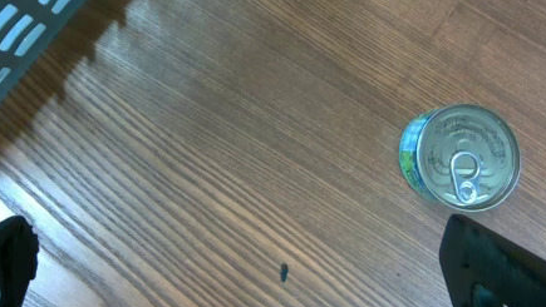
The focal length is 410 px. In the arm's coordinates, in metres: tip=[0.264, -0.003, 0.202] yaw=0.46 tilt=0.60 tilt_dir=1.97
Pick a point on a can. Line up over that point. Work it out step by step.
Can: pixel (460, 149)
Where the gripper would land: (225, 181)
Gap right in the picture ~ 0.165 m
Gap up in the picture ~ 0.024 m
Picture right, in the arm's axes = (cos(yaw), sin(yaw)) = (cos(0.46), sin(0.46)) = (0.896, 0.444)
Picture up, in the arm's axes = (-sin(yaw), cos(yaw)) = (-0.444, 0.896)
Move = gap right * picture right + gap up * picture up = 0.165 * (0.896, 0.444) + 0.024 * (-0.444, 0.896) = (0.137, 0.095) m
Target = tip + move = (0.264, -0.003) + (0.137, 0.095) = (0.401, 0.092) m
Length of the move = sqrt(0.137**2 + 0.095**2) = 0.167 m
Already lined up (within 0.02 m)? 0.167 >= 0.02, so no
